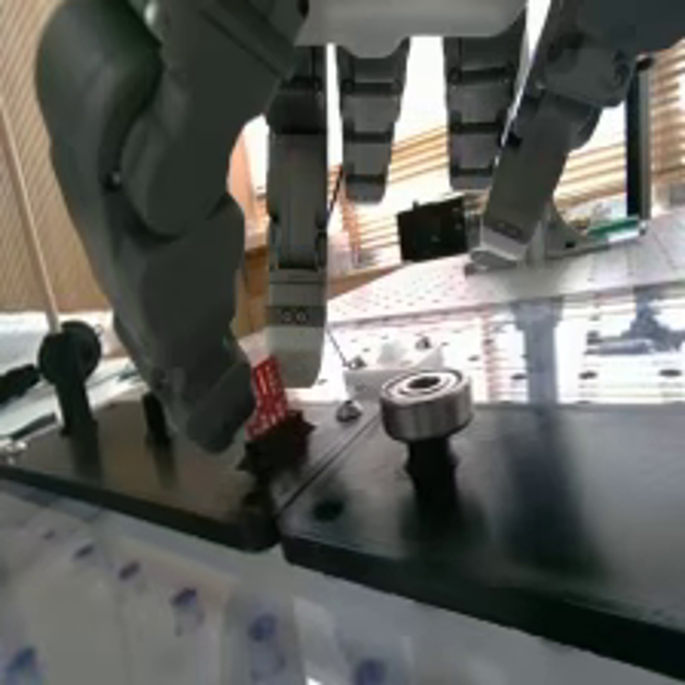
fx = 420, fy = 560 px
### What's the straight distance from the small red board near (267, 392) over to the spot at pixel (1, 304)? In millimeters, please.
2583 mm

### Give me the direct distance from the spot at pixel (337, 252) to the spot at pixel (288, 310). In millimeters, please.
3130 mm

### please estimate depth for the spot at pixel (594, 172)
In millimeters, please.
2149 mm

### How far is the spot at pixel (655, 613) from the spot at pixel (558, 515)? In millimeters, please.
23 mm

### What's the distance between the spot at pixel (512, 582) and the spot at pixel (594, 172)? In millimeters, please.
2522 mm

